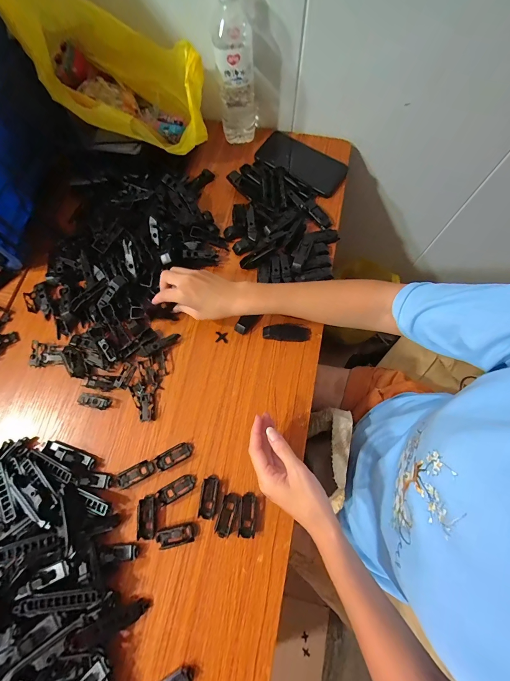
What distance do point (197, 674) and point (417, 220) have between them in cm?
82.2

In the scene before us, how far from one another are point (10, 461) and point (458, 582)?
1.669ft

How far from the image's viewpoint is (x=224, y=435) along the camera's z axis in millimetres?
416

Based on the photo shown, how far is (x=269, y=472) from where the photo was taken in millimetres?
320

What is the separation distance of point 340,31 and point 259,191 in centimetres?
21.8

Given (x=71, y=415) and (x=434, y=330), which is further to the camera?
(x=71, y=415)

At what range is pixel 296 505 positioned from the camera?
30.6 cm

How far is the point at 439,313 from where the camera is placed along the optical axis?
0.978 ft

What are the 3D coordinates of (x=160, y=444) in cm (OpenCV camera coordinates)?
(-13.2, 14.4, 41.0)

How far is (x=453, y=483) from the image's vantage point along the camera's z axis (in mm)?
251

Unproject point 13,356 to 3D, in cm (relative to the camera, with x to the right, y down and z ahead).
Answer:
(-37.5, 2.5, 45.7)

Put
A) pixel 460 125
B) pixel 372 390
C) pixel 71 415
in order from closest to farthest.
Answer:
pixel 460 125 → pixel 71 415 → pixel 372 390

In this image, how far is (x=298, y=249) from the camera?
18.73 inches

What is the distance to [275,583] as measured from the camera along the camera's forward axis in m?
0.362

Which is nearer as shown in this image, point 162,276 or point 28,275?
point 162,276

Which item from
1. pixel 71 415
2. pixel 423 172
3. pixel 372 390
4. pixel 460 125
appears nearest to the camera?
pixel 460 125

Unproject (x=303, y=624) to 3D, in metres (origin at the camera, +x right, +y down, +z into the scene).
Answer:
(0.139, 0.808, 0.839)

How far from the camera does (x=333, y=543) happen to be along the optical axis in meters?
0.296

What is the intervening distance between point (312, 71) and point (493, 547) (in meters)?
0.665

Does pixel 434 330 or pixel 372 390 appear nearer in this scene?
pixel 434 330

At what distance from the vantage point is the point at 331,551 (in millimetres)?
295

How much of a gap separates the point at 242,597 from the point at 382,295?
404 mm

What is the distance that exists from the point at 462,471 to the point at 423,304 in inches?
6.35
